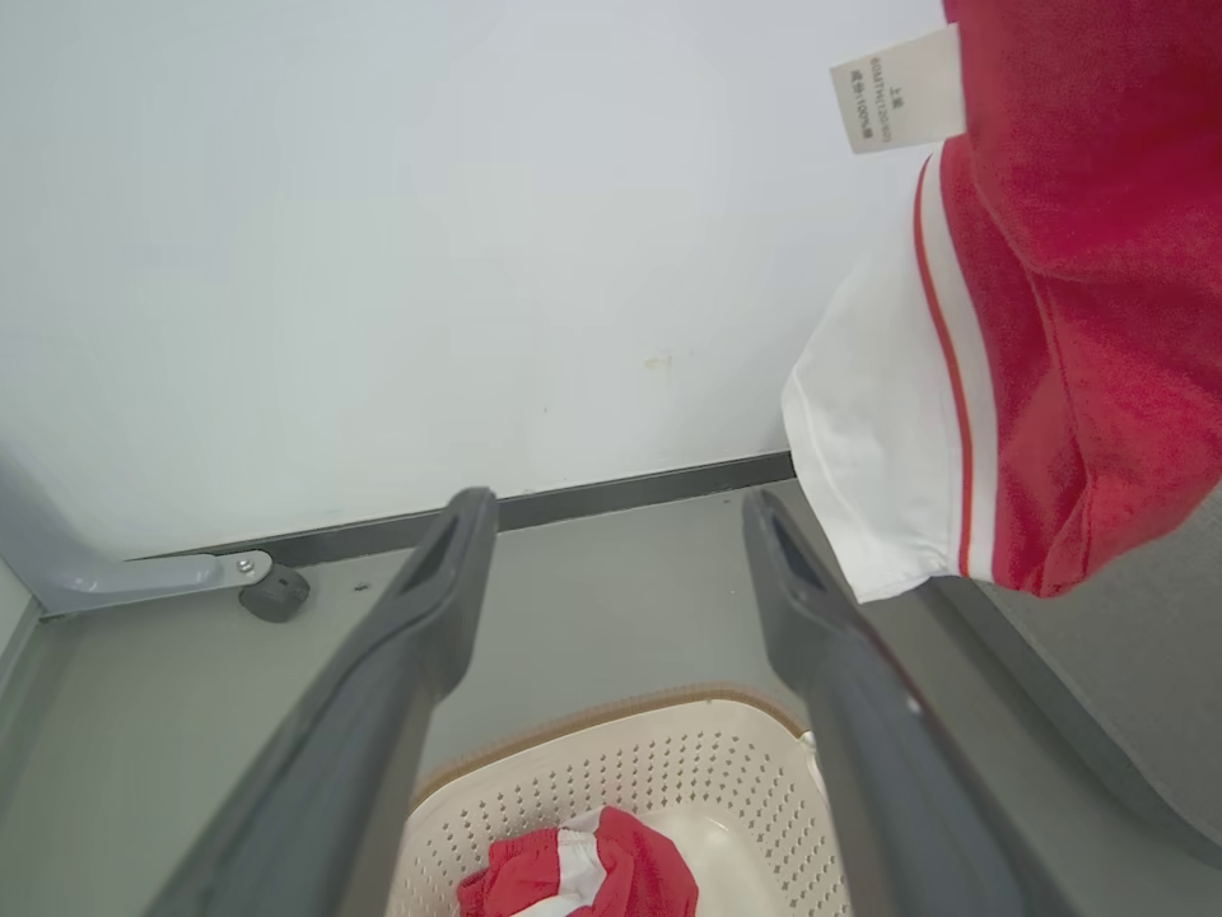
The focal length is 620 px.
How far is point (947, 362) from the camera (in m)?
0.211
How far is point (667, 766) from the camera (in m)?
0.474
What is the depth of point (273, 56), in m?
0.414
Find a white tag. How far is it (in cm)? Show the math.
Location: (899, 88)
Edge pixels: (840, 108), (961, 78)
Apparent size = sqrt((961 - 840)**2 + (108 - 78)**2) = 125 px
Actual size ~ 3.0 cm
Distance from the camera = focal length * actual size / apparent size = 620 * 3.0 / 125 = 14.9 cm
